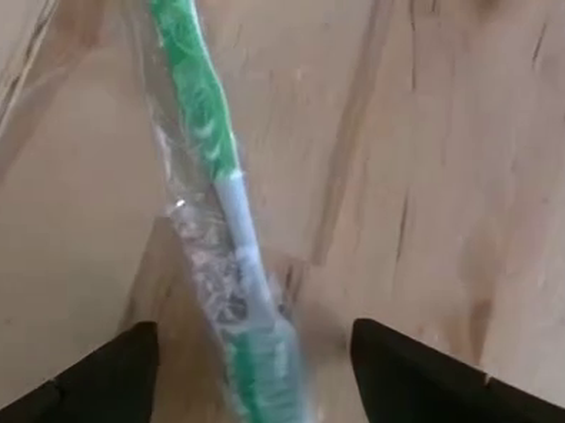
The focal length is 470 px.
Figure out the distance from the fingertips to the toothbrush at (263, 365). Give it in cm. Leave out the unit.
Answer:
0.8
